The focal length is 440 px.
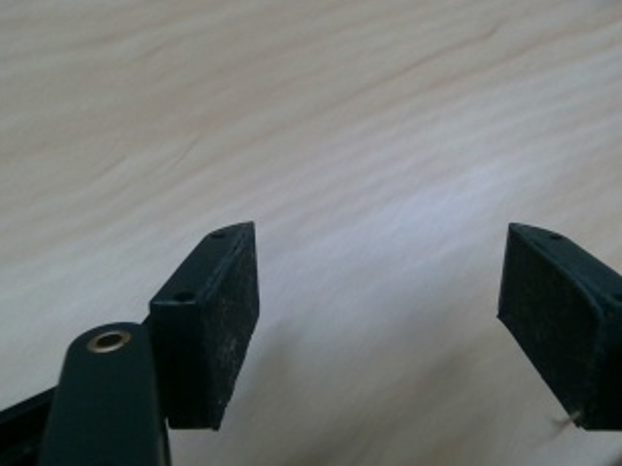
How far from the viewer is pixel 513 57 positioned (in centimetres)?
19.9

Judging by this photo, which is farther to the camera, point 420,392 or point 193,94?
point 193,94

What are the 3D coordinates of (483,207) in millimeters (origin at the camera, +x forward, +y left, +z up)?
(160, -64, 9)

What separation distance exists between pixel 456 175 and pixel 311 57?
86 mm

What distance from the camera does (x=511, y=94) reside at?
18.7 centimetres

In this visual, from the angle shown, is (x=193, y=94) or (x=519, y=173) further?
(x=193, y=94)

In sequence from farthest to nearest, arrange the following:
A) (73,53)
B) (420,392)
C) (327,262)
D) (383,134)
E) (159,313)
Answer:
(73,53) → (383,134) → (327,262) → (420,392) → (159,313)

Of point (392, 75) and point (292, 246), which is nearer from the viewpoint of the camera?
point (292, 246)

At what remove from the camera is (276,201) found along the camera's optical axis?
16.2 cm

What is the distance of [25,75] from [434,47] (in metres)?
0.181

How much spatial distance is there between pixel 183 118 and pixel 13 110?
0.069 meters

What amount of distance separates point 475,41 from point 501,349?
146 mm

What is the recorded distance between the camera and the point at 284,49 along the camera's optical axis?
0.656 feet

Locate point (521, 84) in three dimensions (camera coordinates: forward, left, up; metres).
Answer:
(0.190, -0.094, 0.067)

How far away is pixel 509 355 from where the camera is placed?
0.135m

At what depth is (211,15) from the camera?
0.696 ft

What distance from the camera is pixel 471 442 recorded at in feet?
0.405

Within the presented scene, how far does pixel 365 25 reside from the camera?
20.9 cm

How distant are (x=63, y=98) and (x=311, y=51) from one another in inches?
4.21

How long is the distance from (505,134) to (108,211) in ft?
0.514

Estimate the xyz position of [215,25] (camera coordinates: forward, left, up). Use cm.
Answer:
(20.9, 4.5, 9.8)

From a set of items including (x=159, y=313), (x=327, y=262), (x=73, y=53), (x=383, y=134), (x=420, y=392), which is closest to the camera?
(x=159, y=313)

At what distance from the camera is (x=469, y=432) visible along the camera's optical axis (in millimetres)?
125
